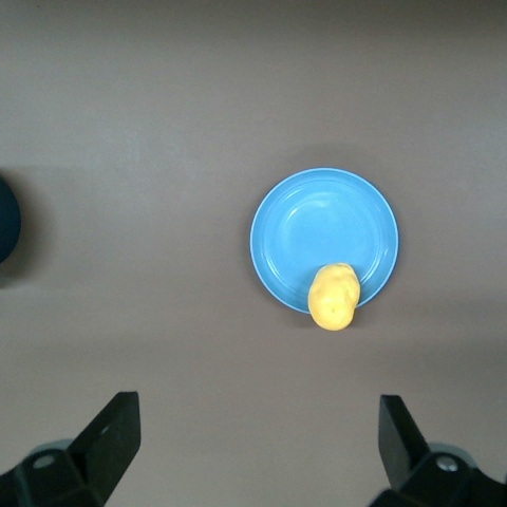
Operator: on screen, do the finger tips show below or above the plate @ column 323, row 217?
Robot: Below
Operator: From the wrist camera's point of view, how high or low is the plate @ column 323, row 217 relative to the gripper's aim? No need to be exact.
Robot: Up: 65 mm
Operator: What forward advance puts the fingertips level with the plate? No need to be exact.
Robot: About 415 mm
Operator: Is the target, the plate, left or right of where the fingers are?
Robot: Right
